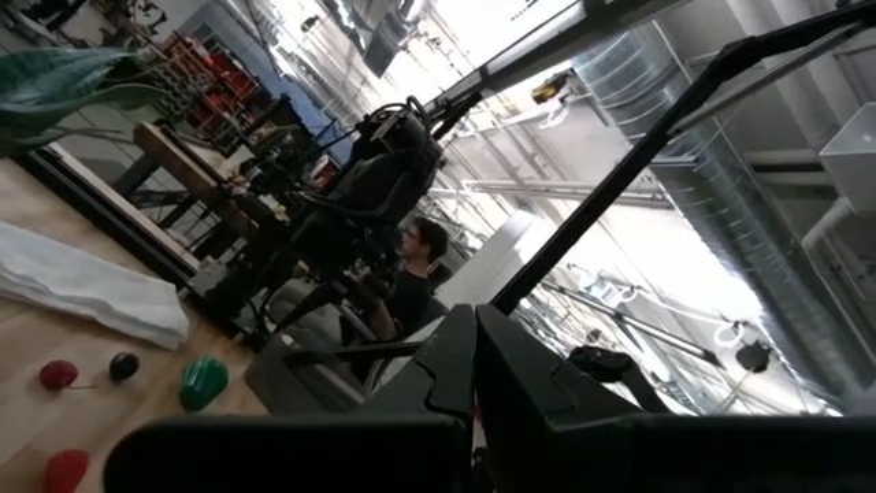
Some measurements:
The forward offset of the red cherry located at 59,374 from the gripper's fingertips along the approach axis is 0.210 metres.
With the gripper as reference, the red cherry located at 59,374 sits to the left.
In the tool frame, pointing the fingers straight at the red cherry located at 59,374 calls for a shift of 0.328 metres to the left and 0.166 metres down.
